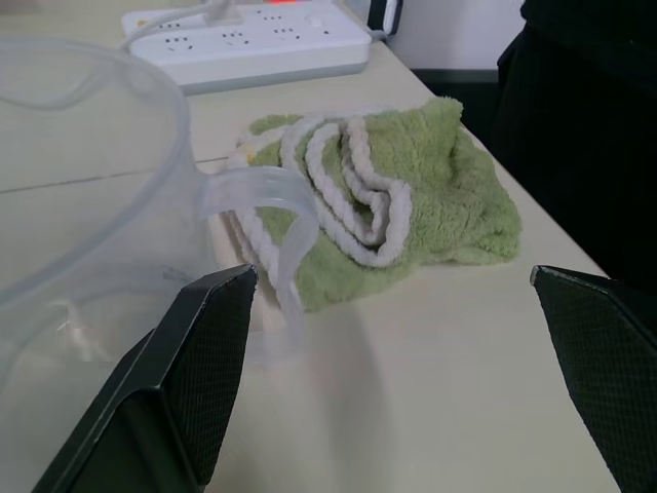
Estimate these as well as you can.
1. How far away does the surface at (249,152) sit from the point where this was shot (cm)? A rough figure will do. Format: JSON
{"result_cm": 22}
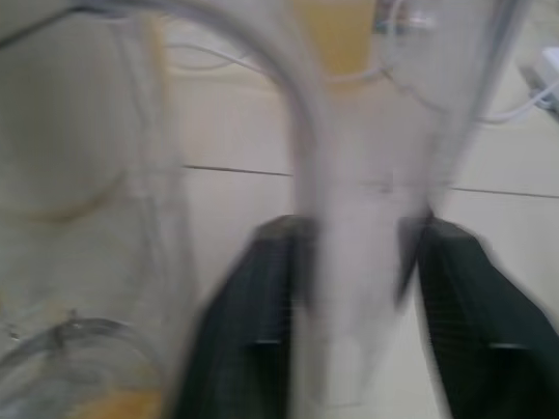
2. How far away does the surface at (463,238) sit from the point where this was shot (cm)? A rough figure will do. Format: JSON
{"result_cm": 8}
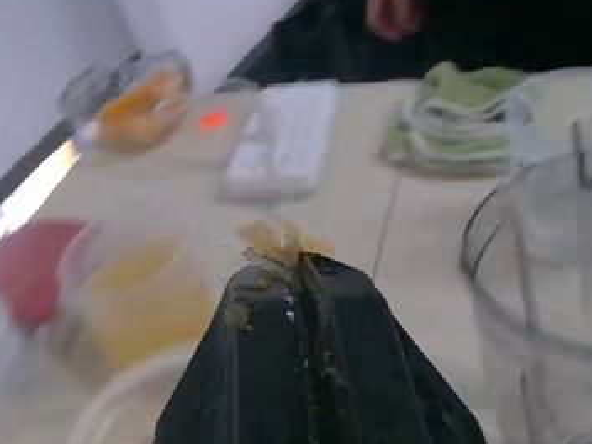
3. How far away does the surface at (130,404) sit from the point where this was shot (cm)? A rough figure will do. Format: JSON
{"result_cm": 30}
